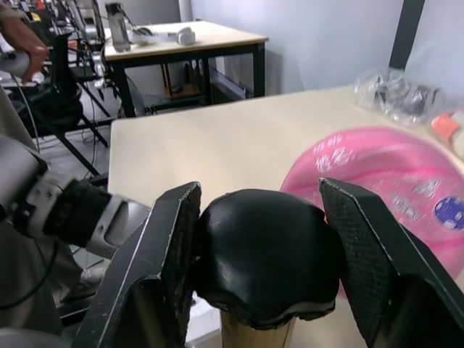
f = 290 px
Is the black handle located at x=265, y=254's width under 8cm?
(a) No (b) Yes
(b) Yes
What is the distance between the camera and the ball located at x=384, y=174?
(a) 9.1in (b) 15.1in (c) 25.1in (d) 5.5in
(a) 9.1in
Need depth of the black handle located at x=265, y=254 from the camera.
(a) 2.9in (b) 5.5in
(a) 2.9in
